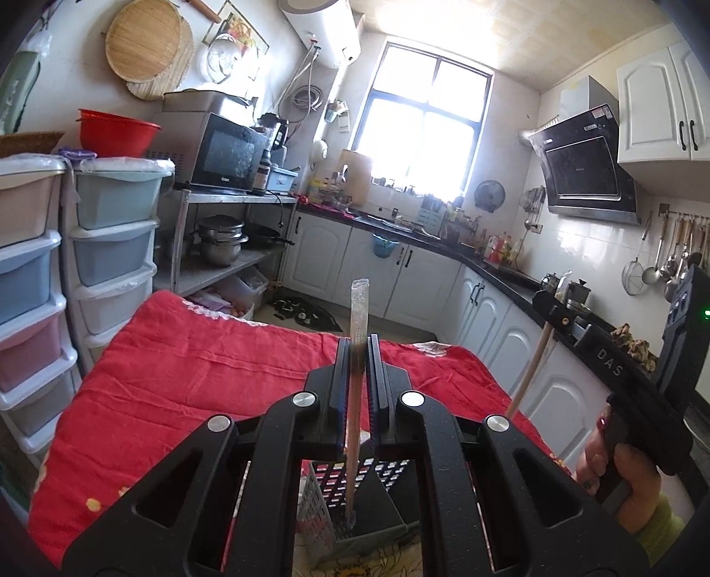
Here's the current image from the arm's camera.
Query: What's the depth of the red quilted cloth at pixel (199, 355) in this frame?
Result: About 1.3 feet.
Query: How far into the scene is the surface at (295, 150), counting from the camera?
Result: About 6.4 feet.
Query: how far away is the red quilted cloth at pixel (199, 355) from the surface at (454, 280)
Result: About 5.9 feet.
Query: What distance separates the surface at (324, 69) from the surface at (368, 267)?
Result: About 5.5 feet.
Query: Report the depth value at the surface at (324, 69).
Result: About 5.7 feet.
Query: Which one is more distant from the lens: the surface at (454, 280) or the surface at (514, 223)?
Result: The surface at (514, 223).
